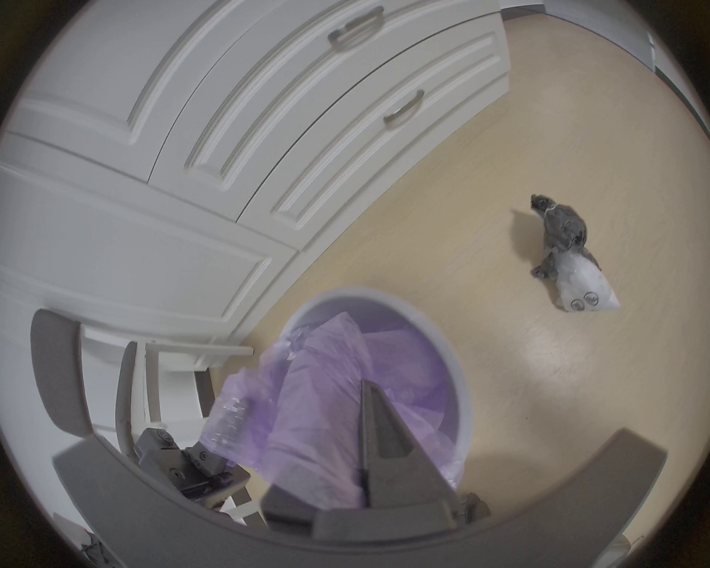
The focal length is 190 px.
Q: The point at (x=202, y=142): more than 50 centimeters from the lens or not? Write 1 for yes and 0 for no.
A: 0
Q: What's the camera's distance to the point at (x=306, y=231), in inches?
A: 17.6 inches.
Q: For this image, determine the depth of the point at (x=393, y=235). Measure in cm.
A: 44.2 centimeters.
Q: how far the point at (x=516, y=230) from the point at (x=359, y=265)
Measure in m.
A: 0.354 meters.
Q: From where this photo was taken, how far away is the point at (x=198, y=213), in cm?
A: 28.2 centimeters.
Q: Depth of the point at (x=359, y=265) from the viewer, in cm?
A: 47.6 centimeters.
